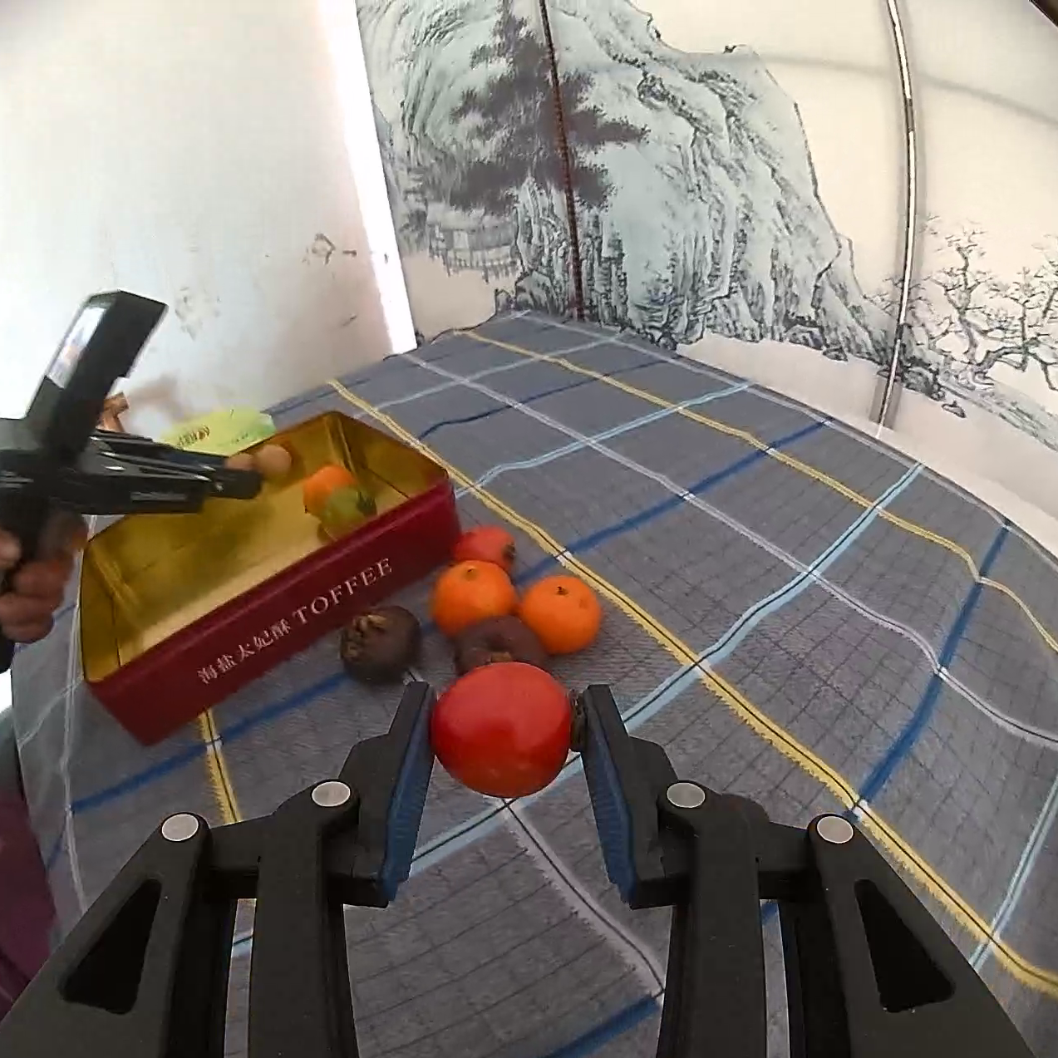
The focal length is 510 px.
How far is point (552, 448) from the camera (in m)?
0.401
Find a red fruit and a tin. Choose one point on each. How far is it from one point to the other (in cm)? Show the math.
Red fruit: at (485, 548), depth ≈ 27.2 cm
Tin: at (303, 615), depth ≈ 25.2 cm
Difference across the image ≈ 10.1 cm
Depth difference = 27.2 − 25.2 = 2.0 cm
Straight-line distance = √(difference across the image² + depth difference²) = √(10.1² + 2.0²) = 10.3 cm
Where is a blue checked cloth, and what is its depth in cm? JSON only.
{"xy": [794, 582], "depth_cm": 26.2}
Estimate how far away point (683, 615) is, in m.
0.253
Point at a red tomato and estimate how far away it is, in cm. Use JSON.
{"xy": [500, 729], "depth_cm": 10.5}
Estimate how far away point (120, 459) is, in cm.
19.9
